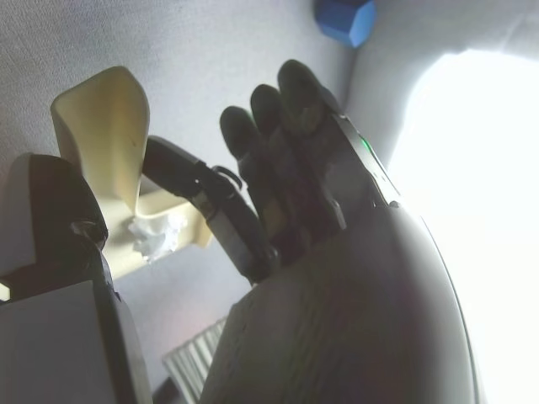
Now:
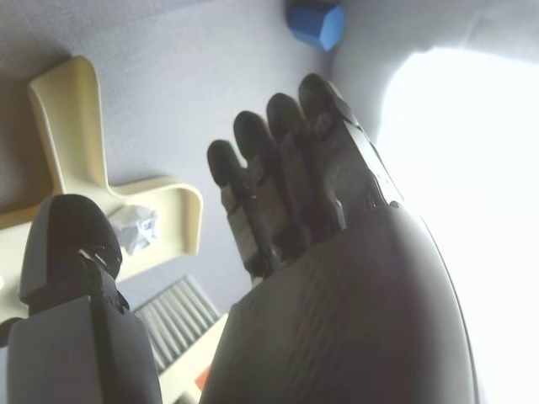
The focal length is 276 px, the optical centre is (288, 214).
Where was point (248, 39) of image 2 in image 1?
[275, 32]
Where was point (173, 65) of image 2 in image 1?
[197, 56]
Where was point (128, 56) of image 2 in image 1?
[152, 44]
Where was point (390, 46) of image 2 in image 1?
[420, 46]
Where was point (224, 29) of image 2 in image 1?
[251, 19]
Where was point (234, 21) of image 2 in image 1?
[262, 12]
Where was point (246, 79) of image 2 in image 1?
[269, 74]
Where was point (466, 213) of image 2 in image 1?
[486, 222]
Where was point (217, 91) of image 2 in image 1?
[240, 85]
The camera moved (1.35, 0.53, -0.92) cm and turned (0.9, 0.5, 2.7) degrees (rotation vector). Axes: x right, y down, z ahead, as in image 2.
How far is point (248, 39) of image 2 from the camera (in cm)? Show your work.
Same point in image 1: (275, 32)
Lens distortion: small
Corrected for the turn = (275, 32) rotated by (-0.9, -0.5, -2.7) degrees = (264, 39)
Parallax in x = 264 - 248 = 16 px
Pixels from centre = 264 - 288 = -24 px
Depth = (focal length * move right - pixels from centre * move ahead) / parallax = (276 * 1.35 - (-24) * (-0.92)) / 16 = (372.6 - 22.08) / 16 = 350.52 / 16 = 21.9 cm
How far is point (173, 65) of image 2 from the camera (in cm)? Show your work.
Same point in image 1: (197, 56)
Lens distortion: small
Corrected for the turn = (197, 56) rotated by (-0.9, -0.5, -2.7) degrees = (188, 66)
Parallax in x = 188 - 173 = 15 px
Pixels from centre = 188 - 288 = -100 px
Depth = (focal length * move right - pixels from centre * move ahead) / parallax = (276 * 1.35 - (-100) * (-0.92)) / 15 = (372.6 - 92) / 15 = 280.6 / 15 = 18.7 cm
